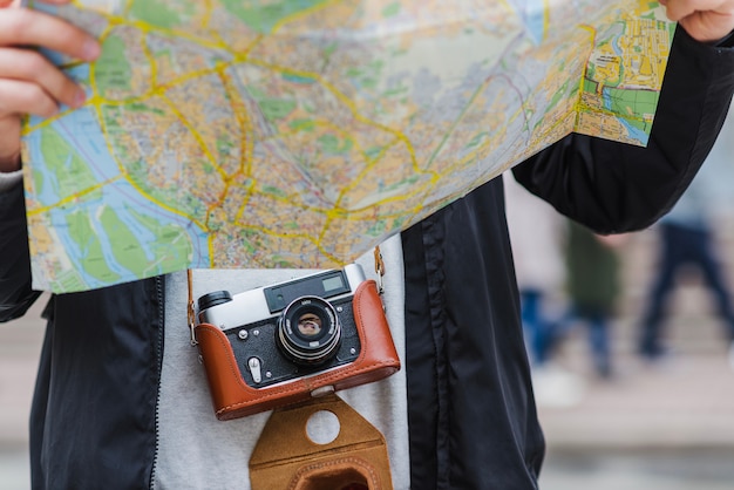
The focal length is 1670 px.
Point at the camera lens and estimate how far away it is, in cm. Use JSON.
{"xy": [308, 331], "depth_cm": 123.8}
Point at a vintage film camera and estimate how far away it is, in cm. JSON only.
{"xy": [293, 341], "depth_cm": 123.2}
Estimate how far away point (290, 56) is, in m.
1.02
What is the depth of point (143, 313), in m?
1.24
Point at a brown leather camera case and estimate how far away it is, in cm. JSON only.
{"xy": [300, 388], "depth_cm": 123.0}
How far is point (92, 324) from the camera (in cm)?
123.9
